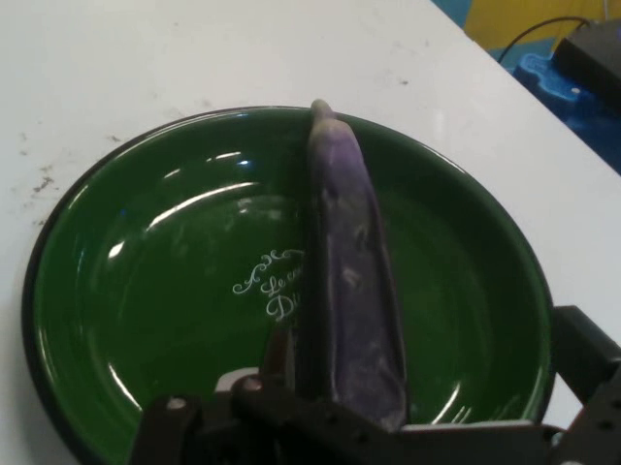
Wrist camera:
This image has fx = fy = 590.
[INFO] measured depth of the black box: 82.0 centimeters
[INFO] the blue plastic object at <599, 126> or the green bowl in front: the green bowl
